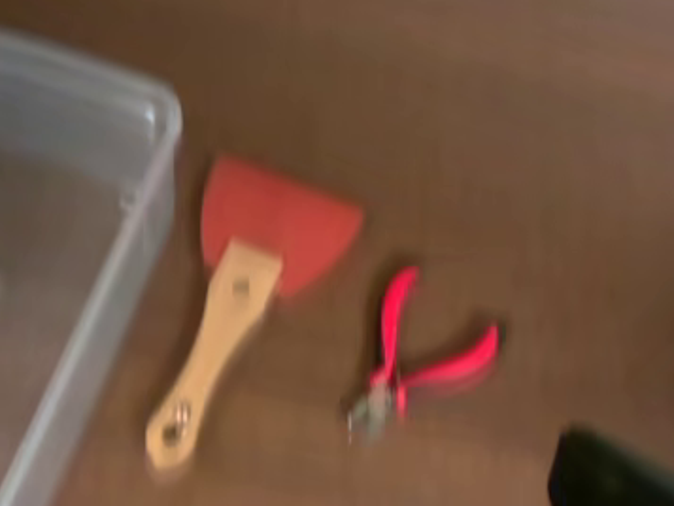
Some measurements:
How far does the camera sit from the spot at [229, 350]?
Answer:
34.3 centimeters, roughly.
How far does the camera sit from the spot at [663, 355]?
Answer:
39.0 centimeters, roughly.
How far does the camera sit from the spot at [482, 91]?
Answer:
45.6 centimeters, roughly.
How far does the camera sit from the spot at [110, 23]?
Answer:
43.4 centimeters, roughly.
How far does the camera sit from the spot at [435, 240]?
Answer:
39.9 centimeters, roughly.
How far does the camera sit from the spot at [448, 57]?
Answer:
46.5 centimeters, roughly.
